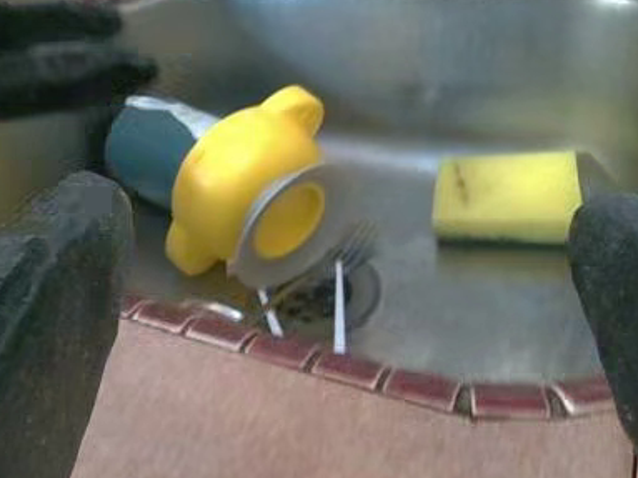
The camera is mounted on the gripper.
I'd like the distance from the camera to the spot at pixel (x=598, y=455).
Around 15.2 centimeters.

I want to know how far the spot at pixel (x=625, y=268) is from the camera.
Around 8.6 centimeters.

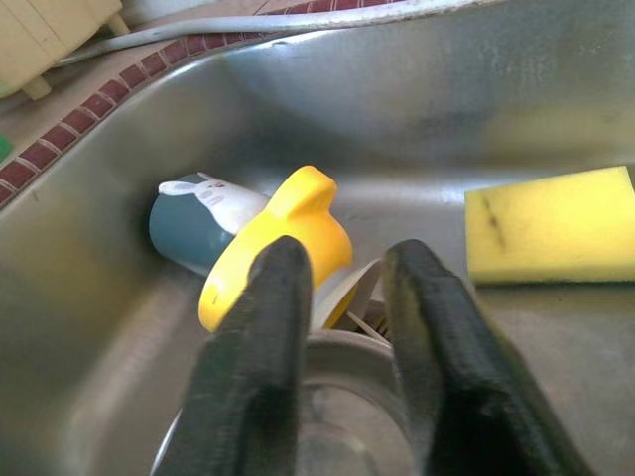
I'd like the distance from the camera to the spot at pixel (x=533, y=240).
Around 23.9 centimeters.

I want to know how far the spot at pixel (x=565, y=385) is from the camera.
Around 21.2 centimeters.

